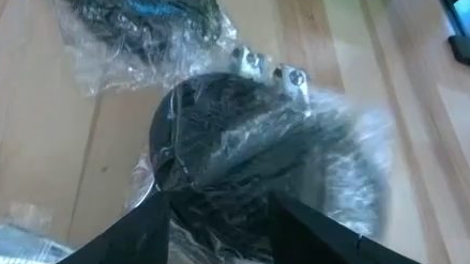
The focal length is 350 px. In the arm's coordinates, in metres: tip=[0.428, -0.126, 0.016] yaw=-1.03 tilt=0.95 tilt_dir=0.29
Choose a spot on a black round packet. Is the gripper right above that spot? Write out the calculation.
Black round packet: pixel (264, 165)
Spot straight below the gripper: (222, 209)
Offset right in the picture ≈ 0.017 m
Offset up in the picture ≈ 0.018 m
Picture right, in the arm's axes = (cos(yaw), sin(yaw)) = (cos(-1.03), sin(-1.03)) = (0.515, -0.857)
Picture up, in the arm's axes = (-sin(yaw), cos(yaw)) = (0.857, 0.515)
Move = offset right · picture right + offset up · picture up = 0.017 · (0.515, -0.857) + 0.018 · (0.857, 0.515) = (0.024, -0.005) m
Target = tip + move = (0.428, -0.126) + (0.024, -0.005) = (0.452, -0.131) m
Distance to move = √(0.024² + (-0.005)²) = 0.025 m
Lined up (within 0.02 m)? 0.025 ≥ 0.02, so no
